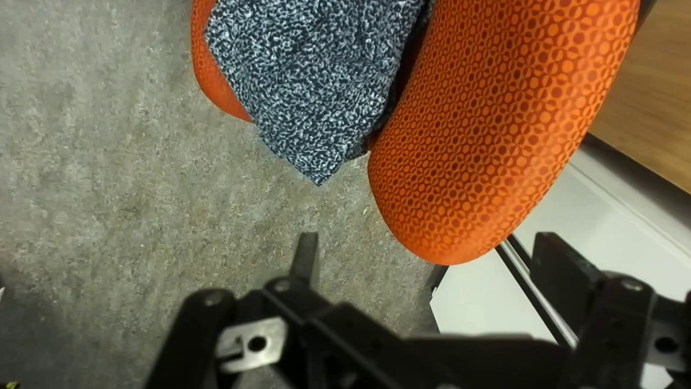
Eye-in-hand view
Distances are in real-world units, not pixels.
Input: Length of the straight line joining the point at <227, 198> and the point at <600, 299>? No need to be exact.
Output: My estimate is 5 feet.
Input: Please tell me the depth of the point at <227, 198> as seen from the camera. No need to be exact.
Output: It's about 5 feet away.
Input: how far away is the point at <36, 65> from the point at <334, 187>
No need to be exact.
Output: That's roughly 4 feet.
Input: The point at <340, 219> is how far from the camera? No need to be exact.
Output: That's 6 feet.
